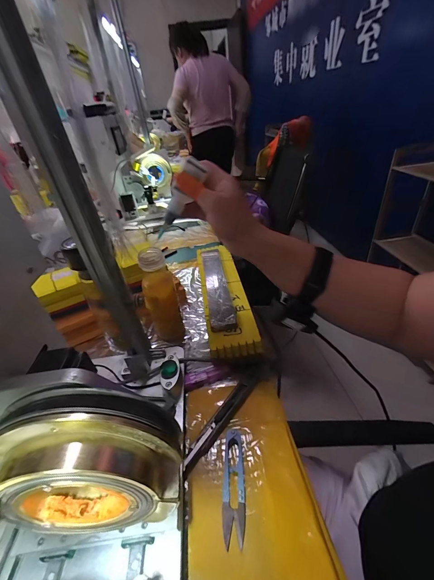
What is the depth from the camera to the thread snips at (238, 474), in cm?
27.9
